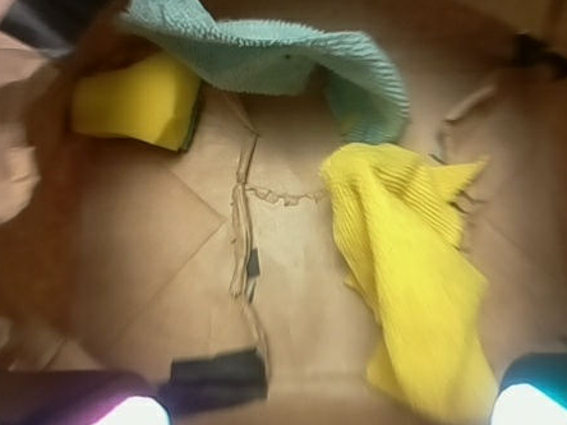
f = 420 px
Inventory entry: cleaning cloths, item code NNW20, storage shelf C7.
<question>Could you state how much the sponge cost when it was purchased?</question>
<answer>The purchase price of the sponge cannot be determined from the photograph.</answer>
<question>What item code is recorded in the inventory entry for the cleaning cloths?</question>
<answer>NNW20</answer>
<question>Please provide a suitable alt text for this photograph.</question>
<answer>Yellow and teal cloths, a yellow sponge and a dark object lie on creased brown paper.</answer>
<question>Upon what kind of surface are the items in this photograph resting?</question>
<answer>The items are resting on creased brown paper that has a torn seam.</answer>
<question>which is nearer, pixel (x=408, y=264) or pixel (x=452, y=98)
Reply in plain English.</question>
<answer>pixel (x=408, y=264)</answer>
